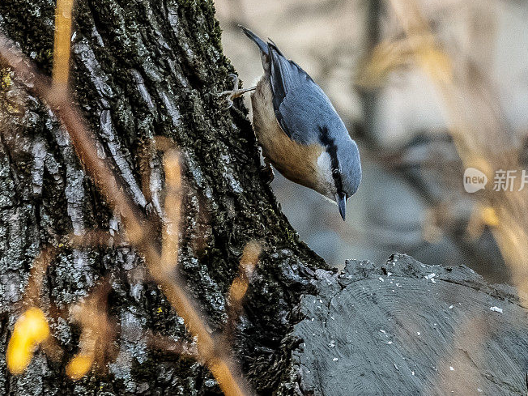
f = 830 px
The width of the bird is 49 mm.
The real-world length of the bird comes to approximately 130 mm.
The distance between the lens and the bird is 490 mm.
